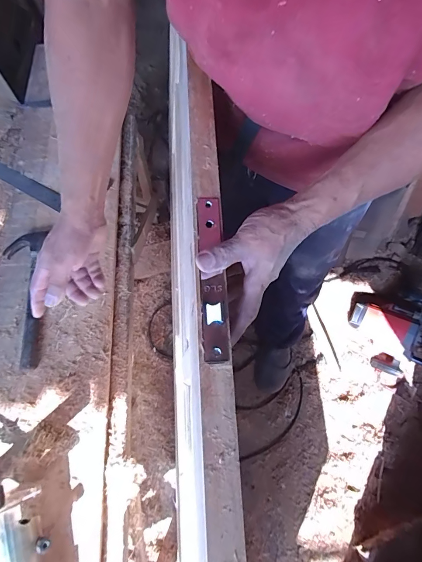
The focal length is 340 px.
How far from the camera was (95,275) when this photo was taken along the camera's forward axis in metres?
0.49

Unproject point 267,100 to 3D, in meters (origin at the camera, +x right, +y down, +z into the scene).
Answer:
(0.058, -0.186, 0.346)

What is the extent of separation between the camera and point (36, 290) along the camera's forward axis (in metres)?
0.45

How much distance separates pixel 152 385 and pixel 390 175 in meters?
0.97

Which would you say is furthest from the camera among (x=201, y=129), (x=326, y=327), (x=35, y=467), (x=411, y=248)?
(x=411, y=248)

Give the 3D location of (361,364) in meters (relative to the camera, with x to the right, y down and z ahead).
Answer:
(0.510, 0.284, 1.141)

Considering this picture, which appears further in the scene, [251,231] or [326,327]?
[326,327]

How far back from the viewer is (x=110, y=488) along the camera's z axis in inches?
23.31

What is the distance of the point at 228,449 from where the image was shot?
0.28 meters

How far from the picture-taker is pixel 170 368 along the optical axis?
3.680 feet

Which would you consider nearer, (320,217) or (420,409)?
(320,217)

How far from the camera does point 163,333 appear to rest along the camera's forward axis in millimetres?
1164

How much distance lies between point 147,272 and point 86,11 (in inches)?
35.44

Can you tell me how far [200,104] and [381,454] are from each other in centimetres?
112.5

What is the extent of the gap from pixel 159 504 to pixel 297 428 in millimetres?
478

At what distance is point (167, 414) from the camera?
108.8cm

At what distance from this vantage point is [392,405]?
43.51 inches

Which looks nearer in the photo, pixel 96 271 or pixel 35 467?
pixel 96 271

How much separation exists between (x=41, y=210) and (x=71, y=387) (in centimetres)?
39.8

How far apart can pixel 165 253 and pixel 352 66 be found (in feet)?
3.19

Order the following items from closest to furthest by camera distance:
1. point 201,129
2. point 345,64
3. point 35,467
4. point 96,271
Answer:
point 345,64 < point 201,129 < point 96,271 < point 35,467

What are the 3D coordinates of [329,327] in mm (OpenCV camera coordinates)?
(419, 167, 1190)

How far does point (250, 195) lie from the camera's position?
0.66m
